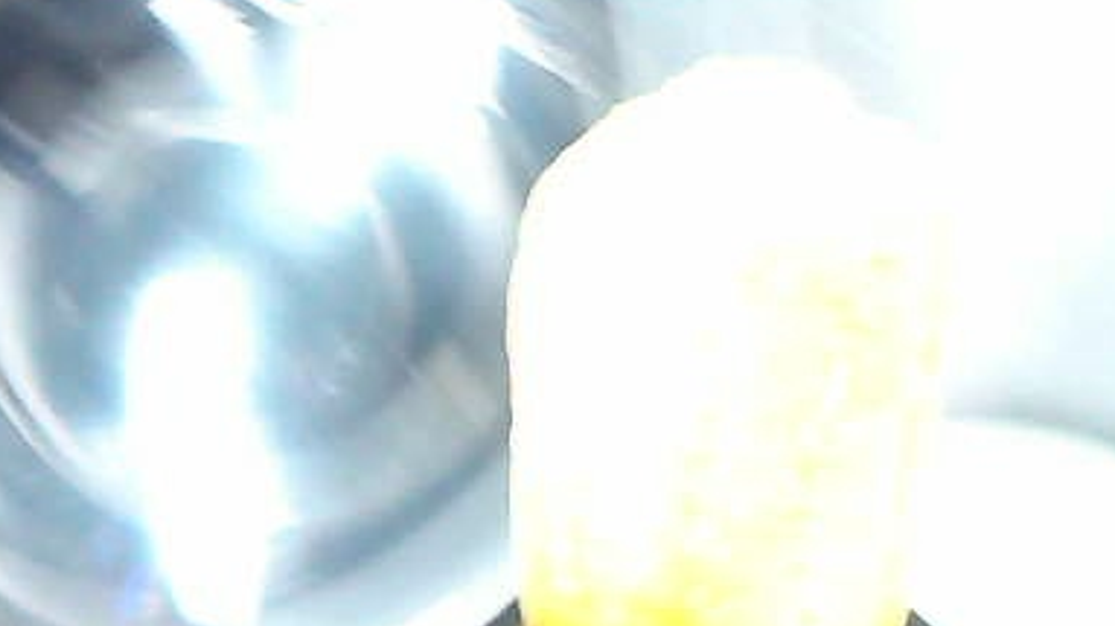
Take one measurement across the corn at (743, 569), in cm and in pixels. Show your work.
Actual size ≈ 3.2 cm
Edges: (519, 569), (903, 569)
Apparent size = 903 − 519 = 384 px
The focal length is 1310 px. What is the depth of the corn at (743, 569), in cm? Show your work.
Depth = focal length × actual size / apparent size = 1310 × 3.2 / 384 = 10.9 cm
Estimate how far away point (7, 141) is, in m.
0.330
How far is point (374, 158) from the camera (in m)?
0.338
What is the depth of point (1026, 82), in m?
0.386
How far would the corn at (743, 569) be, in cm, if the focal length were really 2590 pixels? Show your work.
Depth = focal length × actual size / apparent size = 2590 × 3.2 / 384 = 21.6 cm
